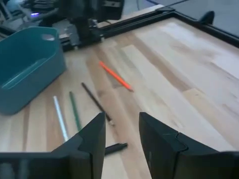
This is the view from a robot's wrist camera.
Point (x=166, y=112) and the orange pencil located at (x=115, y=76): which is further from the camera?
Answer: orange pencil located at (x=115, y=76)
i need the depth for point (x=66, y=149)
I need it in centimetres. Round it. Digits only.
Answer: 6
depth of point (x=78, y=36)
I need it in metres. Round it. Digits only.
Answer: 0.59
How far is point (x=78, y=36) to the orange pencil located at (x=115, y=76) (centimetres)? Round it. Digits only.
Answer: 27
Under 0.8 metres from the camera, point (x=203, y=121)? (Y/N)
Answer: Y
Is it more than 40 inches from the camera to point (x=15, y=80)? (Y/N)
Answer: N
